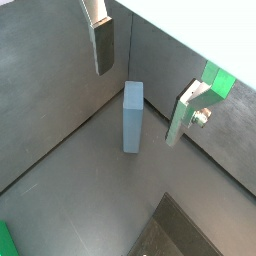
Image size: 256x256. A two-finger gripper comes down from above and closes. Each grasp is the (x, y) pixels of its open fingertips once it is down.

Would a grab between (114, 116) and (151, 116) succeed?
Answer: Yes

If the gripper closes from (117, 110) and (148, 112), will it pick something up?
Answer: Yes

